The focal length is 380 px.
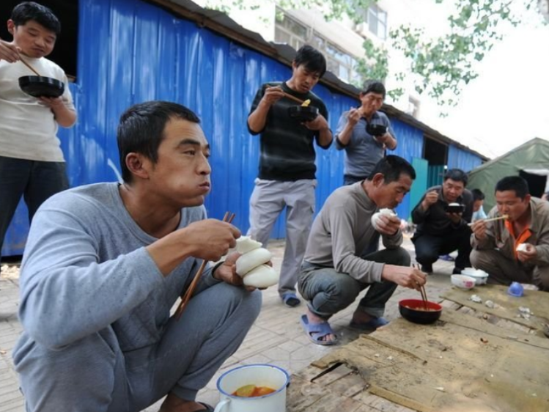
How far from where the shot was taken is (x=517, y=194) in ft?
11.9

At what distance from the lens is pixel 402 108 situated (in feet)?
65.6

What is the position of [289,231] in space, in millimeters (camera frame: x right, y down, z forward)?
(133, 235, 3553)

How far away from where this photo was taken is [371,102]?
3926 mm

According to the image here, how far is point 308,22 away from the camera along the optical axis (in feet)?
48.9

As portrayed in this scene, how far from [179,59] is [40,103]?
270 centimetres

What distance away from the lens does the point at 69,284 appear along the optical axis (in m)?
0.99

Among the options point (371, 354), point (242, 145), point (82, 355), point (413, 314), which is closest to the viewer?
point (82, 355)

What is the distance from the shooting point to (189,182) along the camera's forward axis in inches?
54.3

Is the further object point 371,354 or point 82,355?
point 371,354

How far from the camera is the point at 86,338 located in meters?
1.18

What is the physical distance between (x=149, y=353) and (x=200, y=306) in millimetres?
269

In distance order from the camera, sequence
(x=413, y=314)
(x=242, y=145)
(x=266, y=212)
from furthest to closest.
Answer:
(x=242, y=145), (x=266, y=212), (x=413, y=314)

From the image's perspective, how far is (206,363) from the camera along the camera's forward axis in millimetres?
1568

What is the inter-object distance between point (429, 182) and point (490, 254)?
403 inches

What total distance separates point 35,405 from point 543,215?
424 cm

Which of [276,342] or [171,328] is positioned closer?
[171,328]

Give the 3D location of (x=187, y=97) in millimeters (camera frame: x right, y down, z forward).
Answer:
(-1195, -1478, 5182)

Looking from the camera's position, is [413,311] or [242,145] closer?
[413,311]

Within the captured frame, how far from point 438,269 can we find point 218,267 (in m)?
4.93

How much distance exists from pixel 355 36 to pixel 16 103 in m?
17.6

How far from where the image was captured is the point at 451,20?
1178 centimetres

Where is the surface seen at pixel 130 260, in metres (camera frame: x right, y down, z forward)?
(-0.41, 0.16, 1.07)
